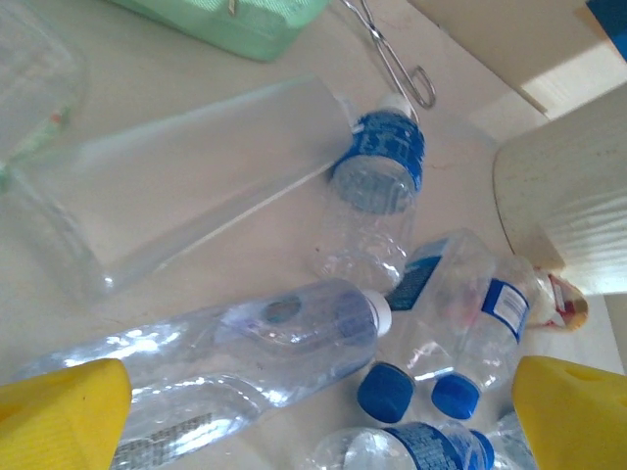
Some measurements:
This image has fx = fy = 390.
> Would it be correct to say the white cap @ (382, 313) sits farther from the lens than the long bottle @ (208, 369)?
yes
> Which way in the image should the white cap @ (382, 313) be dragged so it ends up nearer the long bottle @ (208, 369), right or left?
left
> If the image is rotated 180 degrees, which side of the white cap @ (382, 313) does the long bottle @ (208, 369) end up on: right or left?
right
> If a cord tied at the lens exactly reached the long bottle @ (208, 369), would it be too short for the white cap @ (382, 313)?
yes
